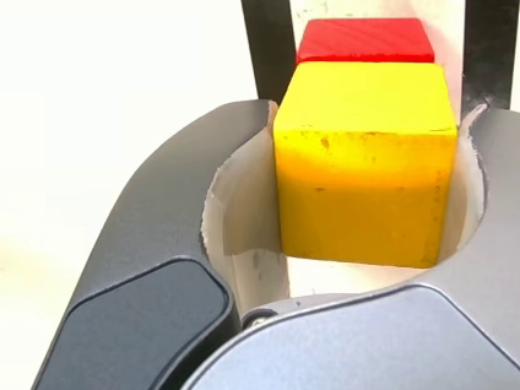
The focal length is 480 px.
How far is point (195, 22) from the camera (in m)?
0.183
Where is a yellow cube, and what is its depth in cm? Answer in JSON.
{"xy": [363, 131], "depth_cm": 9.9}
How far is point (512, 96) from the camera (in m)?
0.181
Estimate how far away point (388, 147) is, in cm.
10.0
